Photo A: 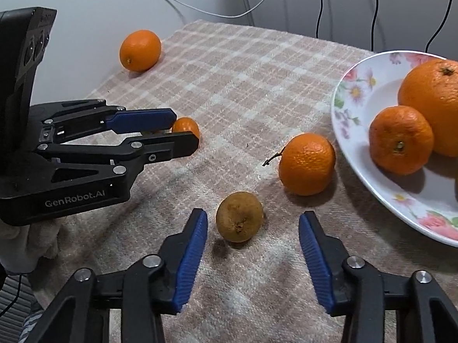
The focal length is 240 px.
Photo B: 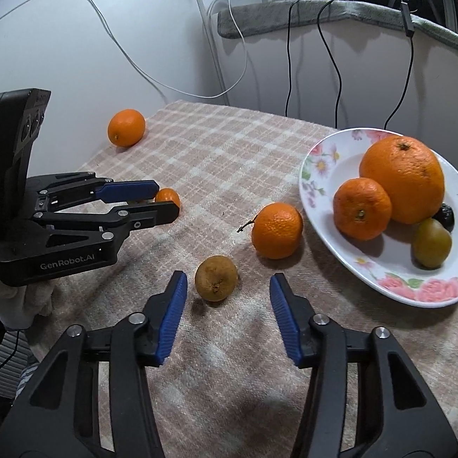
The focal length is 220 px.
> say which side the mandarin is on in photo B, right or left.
right
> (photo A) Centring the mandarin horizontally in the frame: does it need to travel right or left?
left
